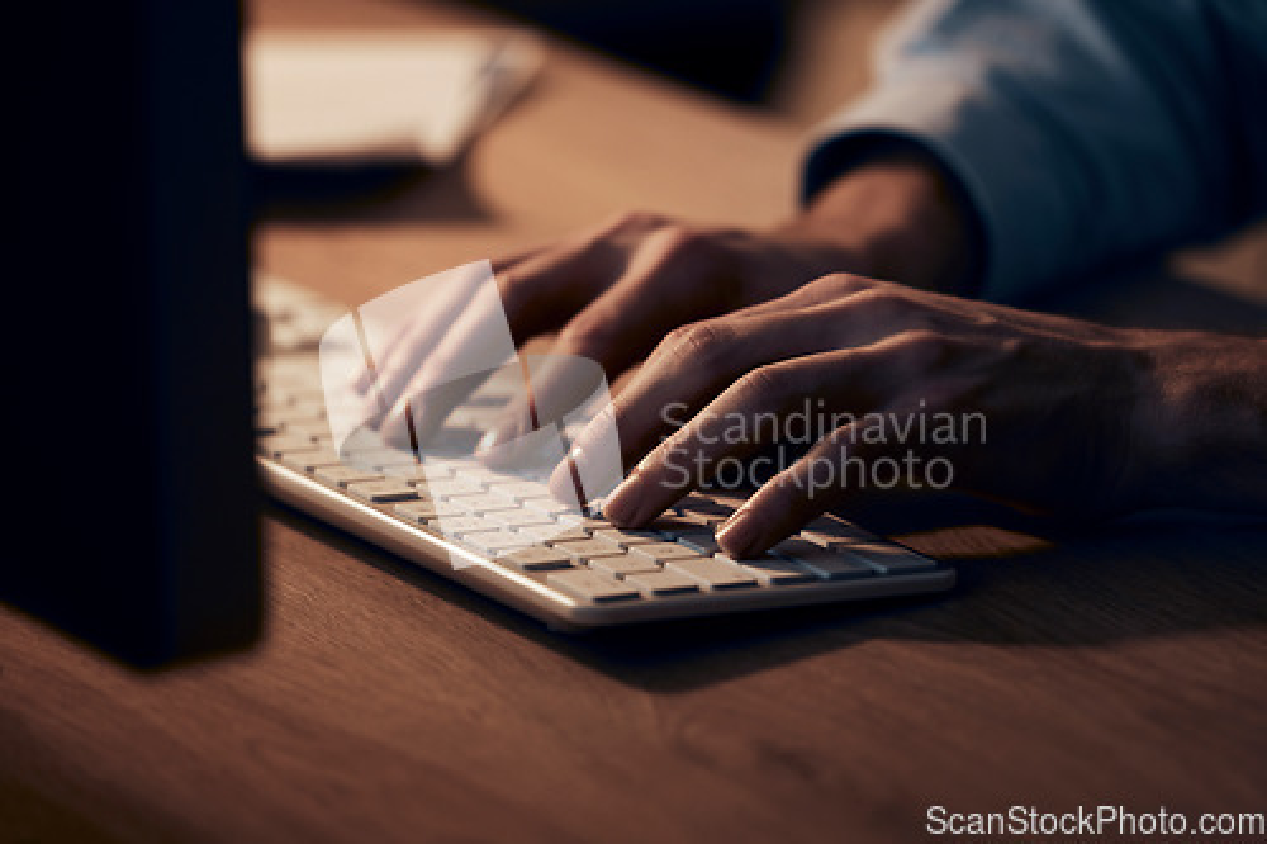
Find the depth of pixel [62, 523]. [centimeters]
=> ~49.6 cm
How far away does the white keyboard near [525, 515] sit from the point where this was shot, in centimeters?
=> ~62.5 cm
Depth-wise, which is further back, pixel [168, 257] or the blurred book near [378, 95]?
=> the blurred book near [378, 95]
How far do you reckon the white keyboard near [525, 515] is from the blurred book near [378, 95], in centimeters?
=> ~63.1 cm
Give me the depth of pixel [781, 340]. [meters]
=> ~0.659 m
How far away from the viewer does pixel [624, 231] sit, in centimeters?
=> ~79.5 cm
